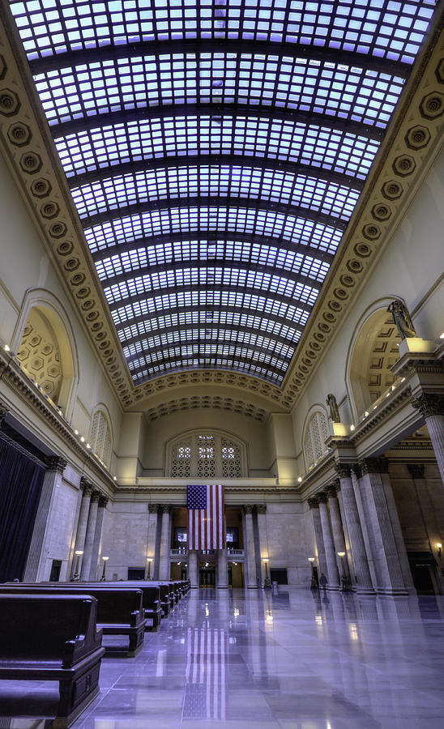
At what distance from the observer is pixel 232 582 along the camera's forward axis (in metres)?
40.6

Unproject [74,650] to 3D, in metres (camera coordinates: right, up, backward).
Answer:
(-1.17, -2.28, -3.19)

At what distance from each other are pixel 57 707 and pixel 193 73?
21697mm

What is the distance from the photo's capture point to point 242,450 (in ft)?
138

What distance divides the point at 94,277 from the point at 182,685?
22.6 meters

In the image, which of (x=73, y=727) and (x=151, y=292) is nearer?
(x=73, y=727)

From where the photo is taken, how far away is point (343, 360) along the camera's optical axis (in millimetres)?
25953

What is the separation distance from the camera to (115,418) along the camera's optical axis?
36.2 metres

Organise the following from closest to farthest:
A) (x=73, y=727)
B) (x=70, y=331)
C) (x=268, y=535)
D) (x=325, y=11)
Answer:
1. (x=73, y=727)
2. (x=325, y=11)
3. (x=70, y=331)
4. (x=268, y=535)

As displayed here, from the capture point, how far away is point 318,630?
814 centimetres

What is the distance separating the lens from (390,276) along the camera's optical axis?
20.5 metres

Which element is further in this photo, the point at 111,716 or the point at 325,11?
the point at 325,11

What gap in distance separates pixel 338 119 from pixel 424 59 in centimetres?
477

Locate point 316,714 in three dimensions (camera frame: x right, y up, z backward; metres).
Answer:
(0.77, -2.84, -3.24)

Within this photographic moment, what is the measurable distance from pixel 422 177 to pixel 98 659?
2035 cm

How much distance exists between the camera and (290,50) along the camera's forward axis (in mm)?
16594

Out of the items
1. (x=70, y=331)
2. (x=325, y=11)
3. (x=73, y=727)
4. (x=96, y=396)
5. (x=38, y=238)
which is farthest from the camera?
(x=96, y=396)

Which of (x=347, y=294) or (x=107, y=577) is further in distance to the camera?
(x=107, y=577)

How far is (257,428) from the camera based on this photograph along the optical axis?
4325 centimetres

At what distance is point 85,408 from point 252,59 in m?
21.7

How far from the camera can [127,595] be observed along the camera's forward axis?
5.86 m

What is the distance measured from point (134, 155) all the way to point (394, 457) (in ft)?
77.8

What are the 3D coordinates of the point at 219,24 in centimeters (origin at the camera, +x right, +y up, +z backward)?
(-12, 1382, -1625)
